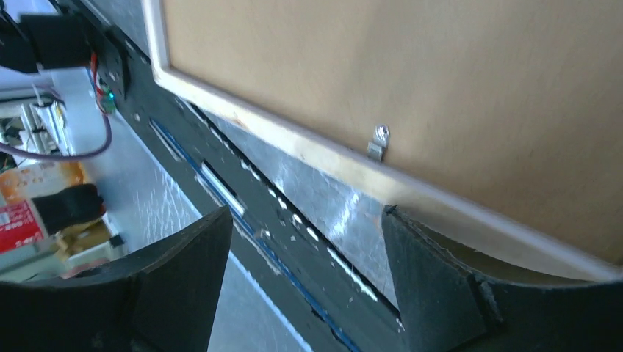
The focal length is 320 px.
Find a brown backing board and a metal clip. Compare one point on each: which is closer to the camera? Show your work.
Brown backing board: pixel (487, 77), depth ~ 12.0 cm
Metal clip: pixel (377, 146), depth ~ 16.4 cm
Depths: 12.0 < 16.4
Answer: brown backing board
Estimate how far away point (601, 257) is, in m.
0.114
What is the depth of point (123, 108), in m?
0.409
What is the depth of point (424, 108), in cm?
14.1
